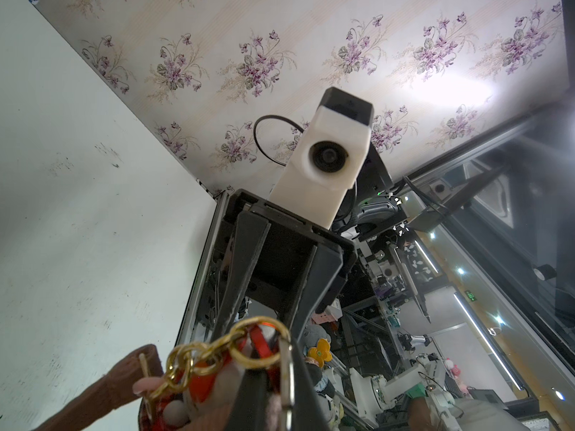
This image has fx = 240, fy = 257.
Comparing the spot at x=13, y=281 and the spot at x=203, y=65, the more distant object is the spot at x=203, y=65.
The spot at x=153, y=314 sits 14.9 inches from the camera.
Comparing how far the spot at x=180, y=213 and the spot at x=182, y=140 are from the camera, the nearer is the spot at x=180, y=213.
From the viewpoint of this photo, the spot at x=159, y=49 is 22.2 inches away.
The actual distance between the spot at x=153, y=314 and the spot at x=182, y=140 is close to 18.6 inches.
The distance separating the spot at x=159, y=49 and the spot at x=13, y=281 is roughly 21.3 inches.
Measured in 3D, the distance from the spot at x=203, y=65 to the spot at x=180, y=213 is 13.9 inches.
